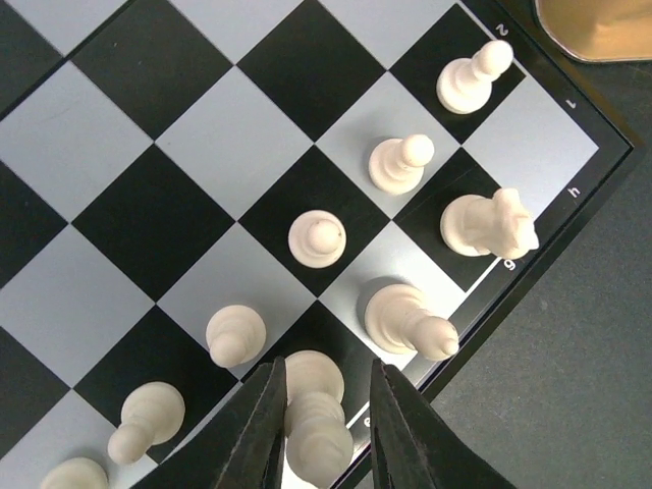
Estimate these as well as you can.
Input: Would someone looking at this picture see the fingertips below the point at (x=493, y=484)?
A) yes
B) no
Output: B)
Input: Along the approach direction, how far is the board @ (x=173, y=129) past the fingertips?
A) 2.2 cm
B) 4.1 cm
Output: B)
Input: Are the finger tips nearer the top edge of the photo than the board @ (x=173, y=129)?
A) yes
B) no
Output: B)
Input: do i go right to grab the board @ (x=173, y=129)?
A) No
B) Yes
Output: A)
